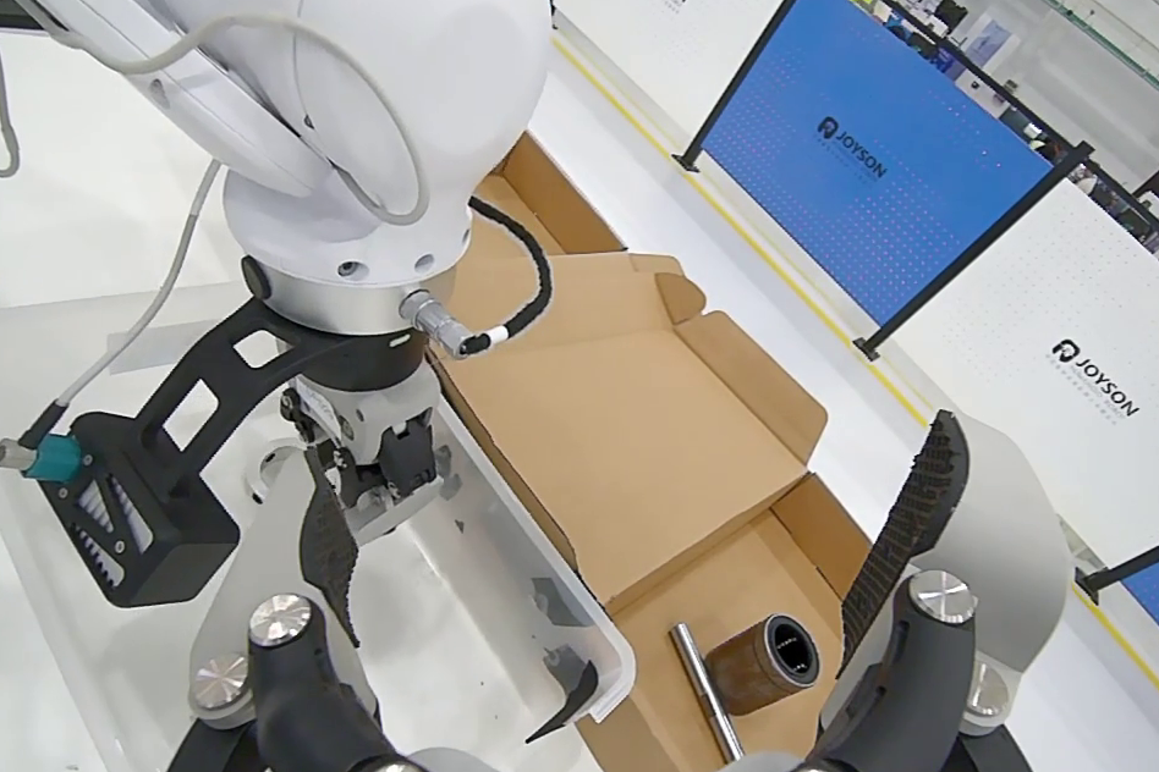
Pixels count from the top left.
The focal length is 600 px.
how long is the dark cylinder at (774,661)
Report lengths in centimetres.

7.4 cm

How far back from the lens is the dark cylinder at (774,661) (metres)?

0.383 m

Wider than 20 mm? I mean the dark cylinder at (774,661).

yes

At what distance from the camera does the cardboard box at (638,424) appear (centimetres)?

48.8 cm

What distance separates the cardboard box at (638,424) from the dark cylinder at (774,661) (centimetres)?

20.4 cm

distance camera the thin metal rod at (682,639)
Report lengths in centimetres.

43.2 cm

